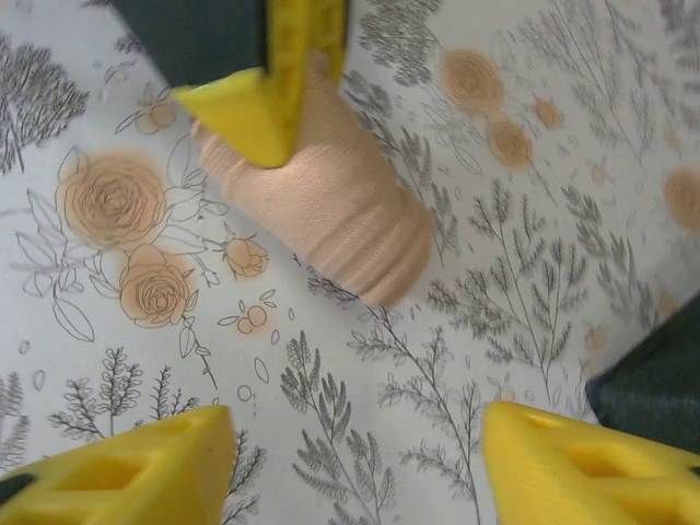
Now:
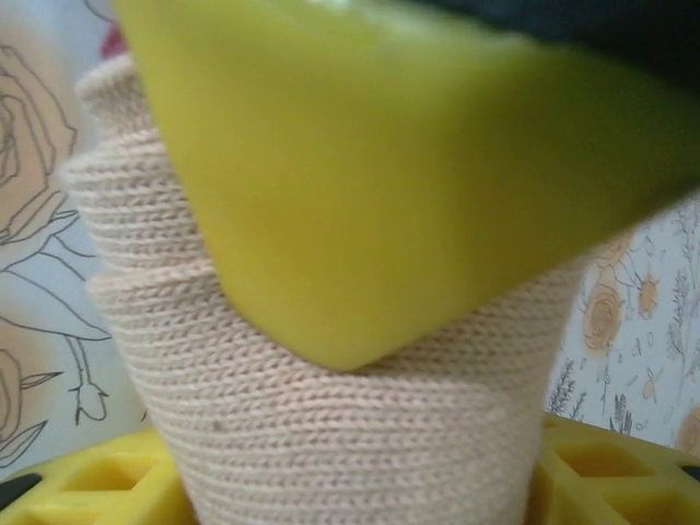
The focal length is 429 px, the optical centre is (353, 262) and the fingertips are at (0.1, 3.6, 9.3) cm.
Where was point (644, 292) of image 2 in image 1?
[542, 111]
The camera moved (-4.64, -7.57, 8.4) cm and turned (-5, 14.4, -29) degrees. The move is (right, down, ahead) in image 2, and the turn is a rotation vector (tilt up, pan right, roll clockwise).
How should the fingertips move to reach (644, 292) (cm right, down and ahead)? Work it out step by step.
Same point in image 1: (542, 111)
Lens distortion: small
With the camera's turn undone = (542, 111) rotated by (5, -14.4, 29) degrees = (484, 164)
Disparity in x = 484 − 644 = -160 px
Pixels from centre = 484 − 353 = 131 px
Depth = (focal length × move right − pixels from centre × move ahead) ÷ disparity = (429 × (-4.64) − 131 × 8.4) ÷ (-160) = (-1990.56 − 1100.4) ÷ (-160) = -3090.96 ÷ (-160) = 19.3 cm
Right of the camera ≈ 13.3 cm
Down from the camera ≈ 1.4 cm
Offset = (right, down, depth) − fingertips = (13.3, 1.4, 19.3) − (0.1, 3.6, 9.3) = (13.2, -2.2, 10.0) cm
Between the fingers? no
